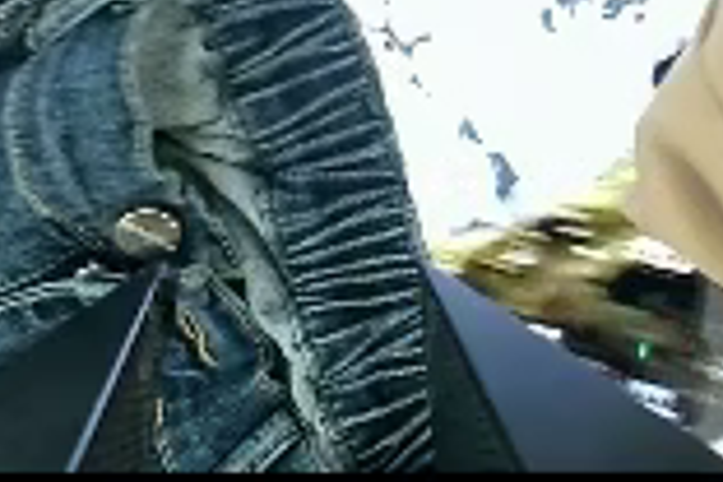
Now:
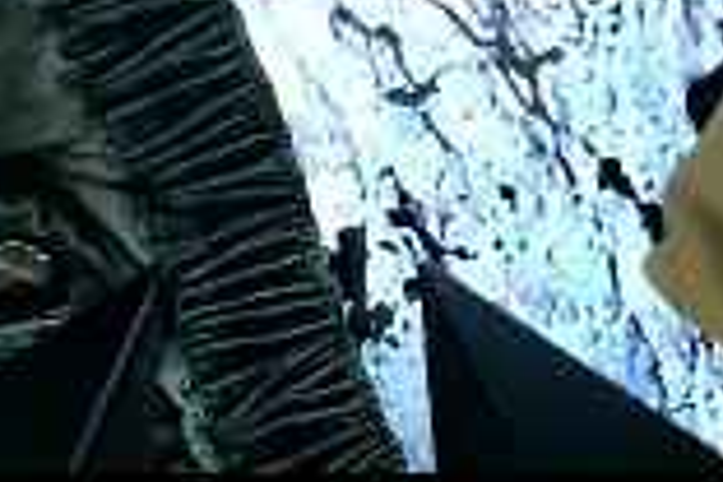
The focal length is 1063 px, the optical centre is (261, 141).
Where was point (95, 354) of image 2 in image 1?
on the gripper
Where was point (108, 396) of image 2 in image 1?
on the gripper
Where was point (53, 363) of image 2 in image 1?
on the gripper
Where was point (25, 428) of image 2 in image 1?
on the gripper
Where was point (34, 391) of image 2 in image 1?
on the gripper
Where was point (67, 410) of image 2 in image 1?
on the gripper
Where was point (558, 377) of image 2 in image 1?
on the gripper
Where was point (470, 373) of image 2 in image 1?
on the gripper
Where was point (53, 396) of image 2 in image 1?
on the gripper
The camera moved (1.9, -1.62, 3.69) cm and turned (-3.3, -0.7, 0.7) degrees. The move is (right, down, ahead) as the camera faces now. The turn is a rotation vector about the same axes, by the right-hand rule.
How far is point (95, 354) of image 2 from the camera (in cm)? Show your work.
Same point in image 1: it moves with the camera, so can't triangulate
Depth ≈ 15.4 cm
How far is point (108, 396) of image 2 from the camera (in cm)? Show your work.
Same point in image 1: it moves with the camera, so can't triangulate
Depth ≈ 15.4 cm
